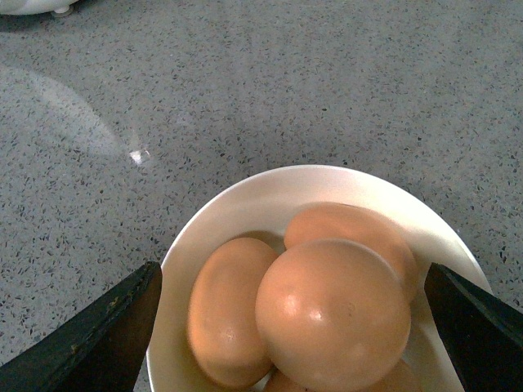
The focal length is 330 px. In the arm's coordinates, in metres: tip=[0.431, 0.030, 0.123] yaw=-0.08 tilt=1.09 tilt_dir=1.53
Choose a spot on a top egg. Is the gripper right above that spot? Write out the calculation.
Top egg: at (332, 314)
Where the gripper would land: (287, 272)
Offset right in the picture ≈ 0.009 m
Offset up in the picture ≈ -0.017 m
Picture right, in the arm's axes = (cos(yaw), sin(yaw)) = (cos(-0.08), sin(-0.08)) = (0.997, -0.080)
Picture up, in the arm's axes = (-sin(yaw), cos(yaw)) = (0.080, 0.997)
Move = offset right · picture right + offset up · picture up = 0.009 · (0.997, -0.080) + (-0.017) · (0.080, 0.997) = (0.008, -0.018) m
Target = tip + move = (0.431, 0.030) + (0.008, -0.018) = (0.439, 0.012) m
Length of the move = √(0.008² + (-0.018)²) = 0.01970 m
Lined up (within 0.02 m)? 0.01970 < 0.02, so yes
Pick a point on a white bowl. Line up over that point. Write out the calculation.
White bowl: at (246, 204)
Where the gripper would land: (287, 272)
Offset right in the picture ≈ -0.016 m
Offset up in the picture ≈ 0.035 m
Picture right, in the arm's axes = (cos(yaw), sin(yaw)) = (cos(-0.08), sin(-0.08)) = (0.997, -0.080)
Picture up, in the arm's axes = (-sin(yaw), cos(yaw)) = (0.080, 0.997)
Move = offset right · picture right + offset up · picture up = -0.016 · (0.997, -0.080) + 0.035 · (0.080, 0.997) = (-0.013, 0.036) m
Target = tip + move = (0.431, 0.030) + (-0.013, 0.036) = (0.418, 0.066) m
Length of the move = √((-0.013)² + 0.036²) = 0.038 m
Lined up before moving (within 0.02 m)? 0.038 ≥ 0.02, so no
